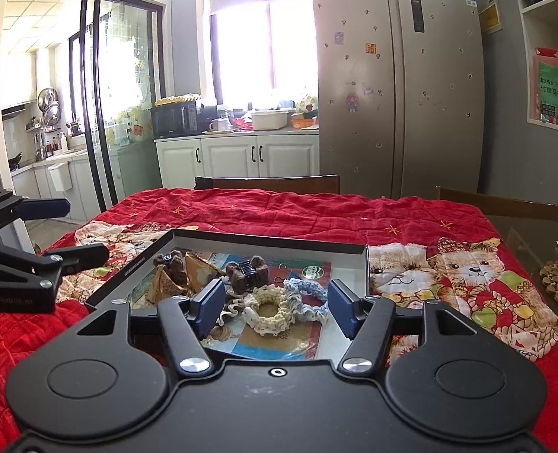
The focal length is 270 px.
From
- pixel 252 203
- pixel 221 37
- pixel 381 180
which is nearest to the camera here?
pixel 252 203

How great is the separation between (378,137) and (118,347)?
1.416 m

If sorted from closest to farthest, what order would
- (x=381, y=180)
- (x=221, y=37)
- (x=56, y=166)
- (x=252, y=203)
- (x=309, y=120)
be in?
(x=252, y=203), (x=381, y=180), (x=309, y=120), (x=221, y=37), (x=56, y=166)

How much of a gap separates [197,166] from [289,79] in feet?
3.304

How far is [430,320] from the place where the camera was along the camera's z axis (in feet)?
0.234

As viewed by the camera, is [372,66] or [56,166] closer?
[372,66]

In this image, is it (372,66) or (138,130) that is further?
(138,130)

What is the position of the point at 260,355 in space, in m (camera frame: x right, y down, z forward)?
(-0.018, 0.127, 0.251)

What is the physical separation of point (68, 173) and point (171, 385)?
3.114 m

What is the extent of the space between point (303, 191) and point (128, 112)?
1.881m

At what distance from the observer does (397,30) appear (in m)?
1.008

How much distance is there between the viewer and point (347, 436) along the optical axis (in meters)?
0.037

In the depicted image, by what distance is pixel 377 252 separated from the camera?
410 millimetres

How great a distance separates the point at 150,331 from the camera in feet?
0.270

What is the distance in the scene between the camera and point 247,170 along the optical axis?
1919 mm

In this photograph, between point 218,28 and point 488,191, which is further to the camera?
point 218,28

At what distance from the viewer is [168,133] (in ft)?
6.582

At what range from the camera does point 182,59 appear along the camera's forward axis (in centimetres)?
203.5

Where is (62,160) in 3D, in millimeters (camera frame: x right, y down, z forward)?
(-2294, -674, 2219)

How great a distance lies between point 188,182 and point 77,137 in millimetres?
2112

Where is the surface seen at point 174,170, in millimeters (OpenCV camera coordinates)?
(-837, -445, 2083)

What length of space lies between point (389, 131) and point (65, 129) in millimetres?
3844

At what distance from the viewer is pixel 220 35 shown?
1969 mm
